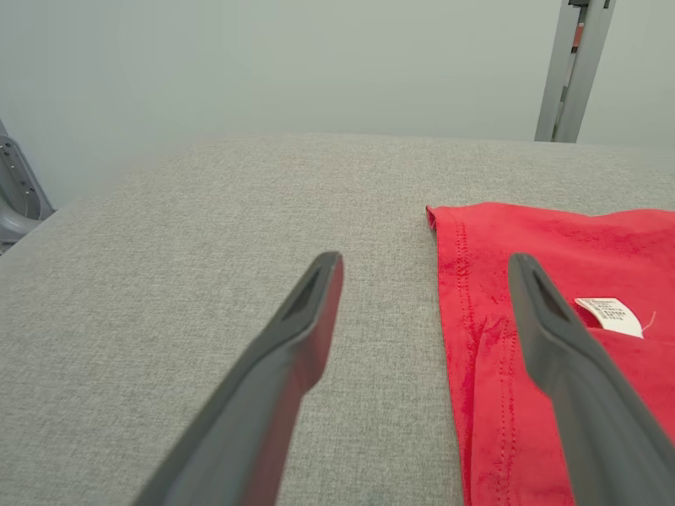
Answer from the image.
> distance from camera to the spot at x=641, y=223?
239mm
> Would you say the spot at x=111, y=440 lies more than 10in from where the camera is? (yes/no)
no
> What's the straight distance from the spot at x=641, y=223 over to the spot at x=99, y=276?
352mm
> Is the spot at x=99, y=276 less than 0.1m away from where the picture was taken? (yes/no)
no
